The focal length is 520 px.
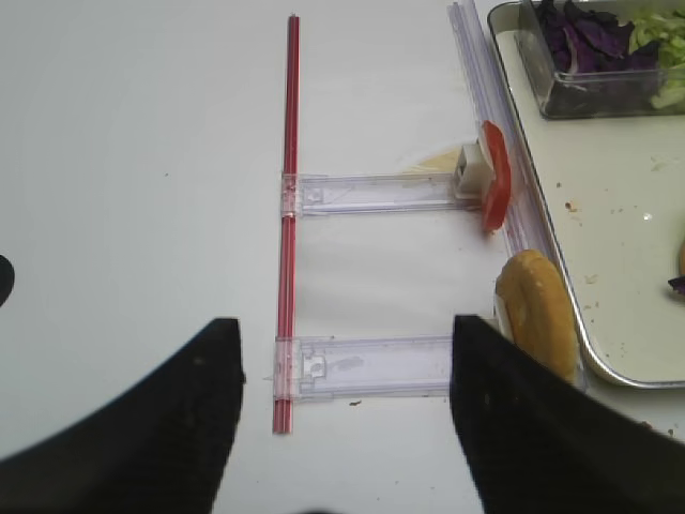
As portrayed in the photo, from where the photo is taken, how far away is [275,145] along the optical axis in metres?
0.437

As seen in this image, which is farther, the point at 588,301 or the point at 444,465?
the point at 588,301

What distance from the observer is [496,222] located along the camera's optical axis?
35.7 cm

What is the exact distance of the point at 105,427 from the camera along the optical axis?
0.073 m

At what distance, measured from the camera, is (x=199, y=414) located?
9.0 centimetres

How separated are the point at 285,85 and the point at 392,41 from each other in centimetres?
11.6

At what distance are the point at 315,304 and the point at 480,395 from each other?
26.2 centimetres

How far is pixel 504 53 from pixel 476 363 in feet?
1.490

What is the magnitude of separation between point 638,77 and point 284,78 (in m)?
0.294

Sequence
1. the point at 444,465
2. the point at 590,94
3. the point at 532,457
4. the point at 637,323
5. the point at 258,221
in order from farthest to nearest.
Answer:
1. the point at 590,94
2. the point at 258,221
3. the point at 637,323
4. the point at 444,465
5. the point at 532,457

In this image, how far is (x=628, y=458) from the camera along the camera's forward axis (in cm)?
6.3

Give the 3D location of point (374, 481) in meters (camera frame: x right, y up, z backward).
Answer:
(0.017, -0.140, -0.297)

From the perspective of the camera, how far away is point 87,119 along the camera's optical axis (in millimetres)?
458

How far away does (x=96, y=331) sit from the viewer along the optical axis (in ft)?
1.147

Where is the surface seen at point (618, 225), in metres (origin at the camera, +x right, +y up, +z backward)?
(0.199, 0.005, -0.383)

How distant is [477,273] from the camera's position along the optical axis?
14.40 inches

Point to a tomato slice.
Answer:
(495, 192)

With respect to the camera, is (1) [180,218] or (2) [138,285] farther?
(1) [180,218]
